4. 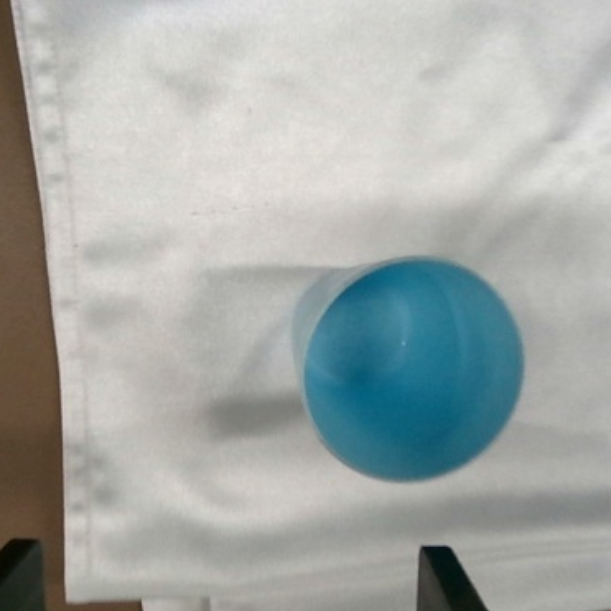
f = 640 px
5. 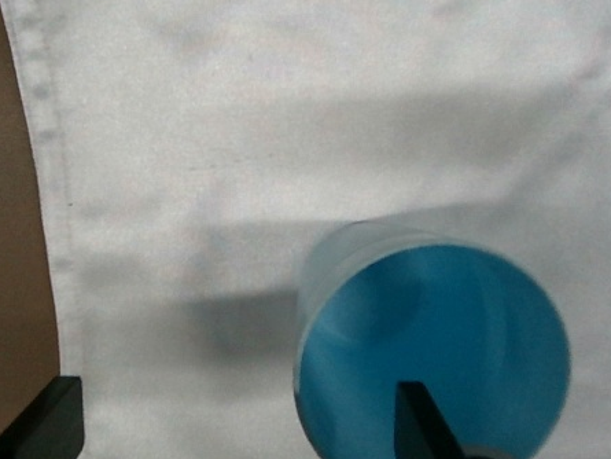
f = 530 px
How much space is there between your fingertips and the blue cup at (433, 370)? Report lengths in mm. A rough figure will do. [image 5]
about 81 mm
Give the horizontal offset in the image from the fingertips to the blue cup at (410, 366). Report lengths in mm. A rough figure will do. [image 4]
right 72 mm
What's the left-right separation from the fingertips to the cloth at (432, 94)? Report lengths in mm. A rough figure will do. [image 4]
right 80 mm
